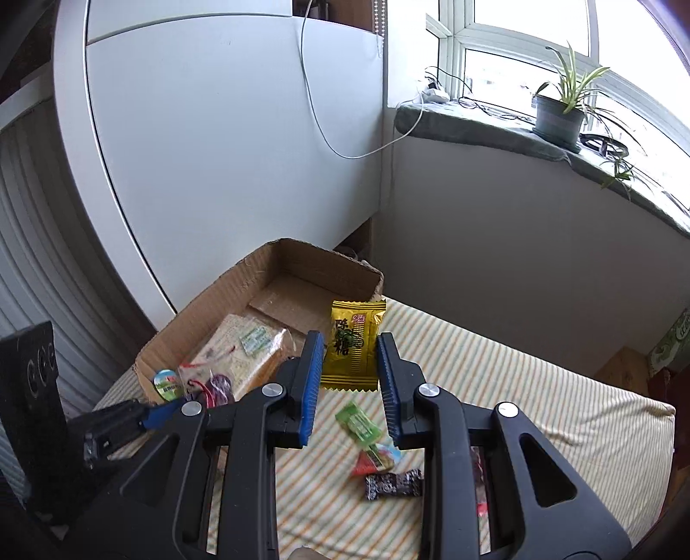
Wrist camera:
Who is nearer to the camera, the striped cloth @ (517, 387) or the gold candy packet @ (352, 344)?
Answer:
the gold candy packet
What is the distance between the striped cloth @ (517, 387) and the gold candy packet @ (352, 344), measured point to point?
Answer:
9.7 in
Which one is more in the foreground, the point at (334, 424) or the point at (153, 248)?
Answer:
the point at (334, 424)
